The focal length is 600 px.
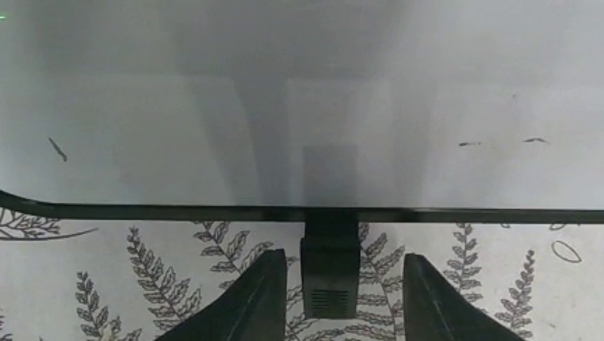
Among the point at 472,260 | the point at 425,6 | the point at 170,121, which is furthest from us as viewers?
the point at 472,260

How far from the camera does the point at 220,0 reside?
8.9 cm

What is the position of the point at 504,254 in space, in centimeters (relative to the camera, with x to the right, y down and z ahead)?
(5.7, 2.4, 16.4)

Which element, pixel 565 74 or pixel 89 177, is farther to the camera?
pixel 89 177

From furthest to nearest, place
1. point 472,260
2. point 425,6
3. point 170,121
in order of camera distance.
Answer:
point 472,260 > point 170,121 > point 425,6

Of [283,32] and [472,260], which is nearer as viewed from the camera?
[283,32]

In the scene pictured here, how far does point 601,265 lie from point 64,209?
0.143m

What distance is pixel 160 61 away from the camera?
10.1 cm

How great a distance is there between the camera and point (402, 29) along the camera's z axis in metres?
0.093

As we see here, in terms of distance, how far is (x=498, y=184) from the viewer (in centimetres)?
13.0

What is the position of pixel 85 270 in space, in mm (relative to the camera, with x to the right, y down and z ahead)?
(-57, 27, 162)

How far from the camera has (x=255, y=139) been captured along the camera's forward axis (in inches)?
4.70

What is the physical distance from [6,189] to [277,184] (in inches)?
2.30

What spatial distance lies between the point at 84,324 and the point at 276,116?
0.291ft

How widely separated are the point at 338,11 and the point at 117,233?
9.9 cm

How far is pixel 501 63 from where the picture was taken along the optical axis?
0.099 m

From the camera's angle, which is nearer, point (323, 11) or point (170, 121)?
point (323, 11)

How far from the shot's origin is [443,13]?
90 millimetres

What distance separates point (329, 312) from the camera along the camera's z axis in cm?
14.5

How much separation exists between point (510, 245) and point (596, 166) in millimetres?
45

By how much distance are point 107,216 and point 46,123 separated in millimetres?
33

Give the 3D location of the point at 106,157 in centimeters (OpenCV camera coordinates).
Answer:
(-3.9, -0.2, 12.5)

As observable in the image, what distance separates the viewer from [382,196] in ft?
0.447
